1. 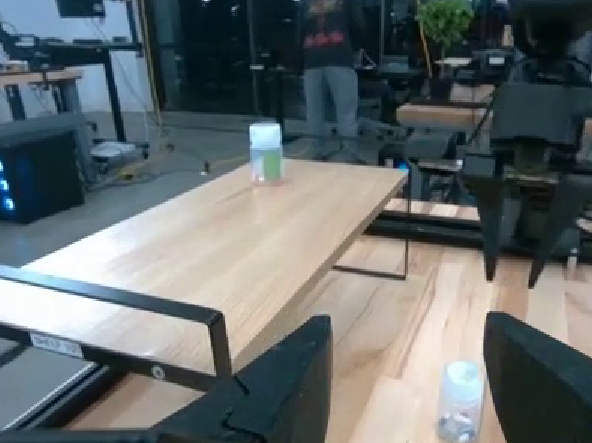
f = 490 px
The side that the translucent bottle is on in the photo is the right.
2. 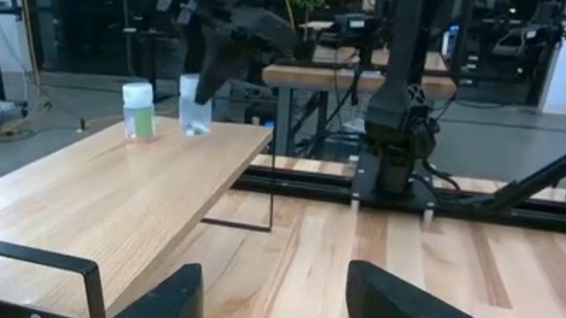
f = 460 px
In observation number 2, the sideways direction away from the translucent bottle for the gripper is right.
